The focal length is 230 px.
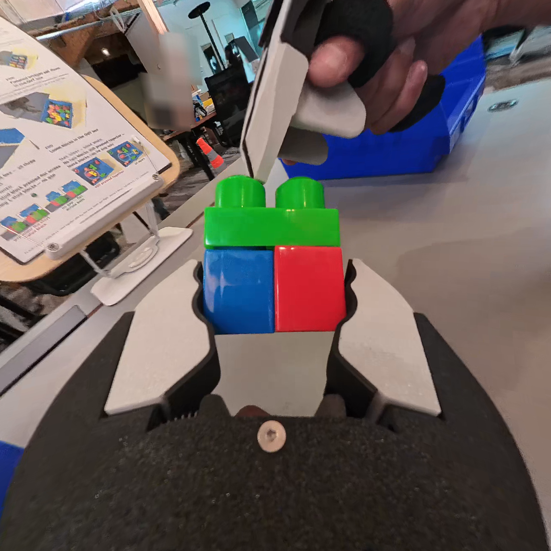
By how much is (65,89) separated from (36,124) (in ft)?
0.284

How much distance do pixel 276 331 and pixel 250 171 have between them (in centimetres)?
8.6

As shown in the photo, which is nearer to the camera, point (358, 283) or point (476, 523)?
point (476, 523)

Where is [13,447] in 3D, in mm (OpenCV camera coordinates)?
(-278, 182, 245)

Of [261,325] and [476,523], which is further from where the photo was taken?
[261,325]

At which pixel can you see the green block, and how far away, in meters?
(271, 226), 0.106 meters

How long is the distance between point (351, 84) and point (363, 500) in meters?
0.173

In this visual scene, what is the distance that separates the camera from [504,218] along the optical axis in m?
0.229

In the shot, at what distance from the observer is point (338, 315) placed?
0.327ft

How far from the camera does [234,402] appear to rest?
0.680 feet

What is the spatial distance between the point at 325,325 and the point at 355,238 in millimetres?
222

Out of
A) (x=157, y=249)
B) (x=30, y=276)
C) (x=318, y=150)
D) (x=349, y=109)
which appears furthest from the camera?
(x=157, y=249)

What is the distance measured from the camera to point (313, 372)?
198 mm

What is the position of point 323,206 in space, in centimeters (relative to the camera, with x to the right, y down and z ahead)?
(2.4, -3.4, 11.4)

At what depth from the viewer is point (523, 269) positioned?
189 mm

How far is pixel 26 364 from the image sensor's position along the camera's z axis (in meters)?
0.404

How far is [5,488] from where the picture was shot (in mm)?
197

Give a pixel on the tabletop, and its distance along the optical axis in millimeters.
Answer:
[447,253], 227 millimeters

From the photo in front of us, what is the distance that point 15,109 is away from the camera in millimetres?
354

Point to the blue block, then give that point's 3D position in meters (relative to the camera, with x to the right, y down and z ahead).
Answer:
[238,290], at (-0.016, 0.007, 0.102)
